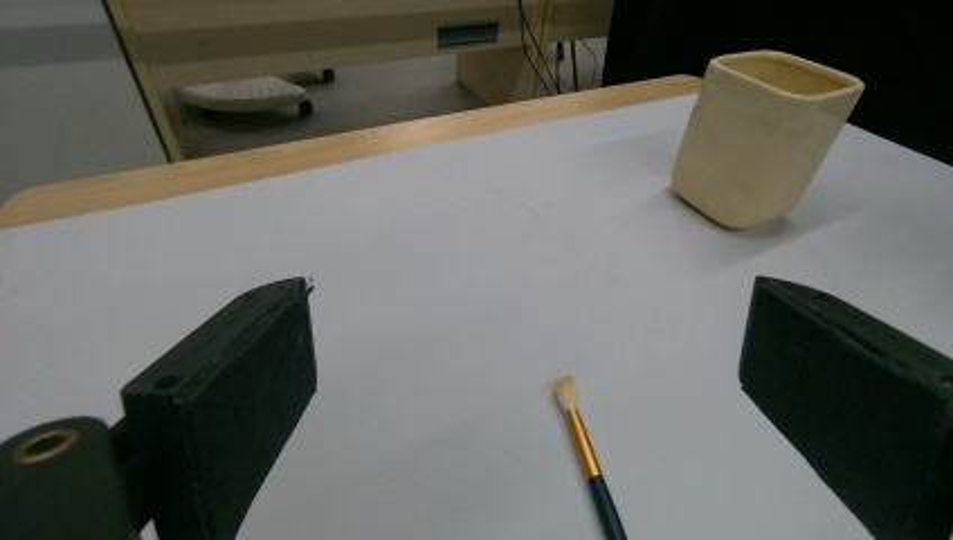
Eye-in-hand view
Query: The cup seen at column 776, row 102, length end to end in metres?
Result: It comes to about 0.138 m.
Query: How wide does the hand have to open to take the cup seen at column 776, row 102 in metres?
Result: About 0.098 m, judging by the image.
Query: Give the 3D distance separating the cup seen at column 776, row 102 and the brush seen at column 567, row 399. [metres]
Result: It's about 0.235 m.
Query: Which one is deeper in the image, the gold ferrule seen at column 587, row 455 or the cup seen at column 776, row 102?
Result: That's the cup.
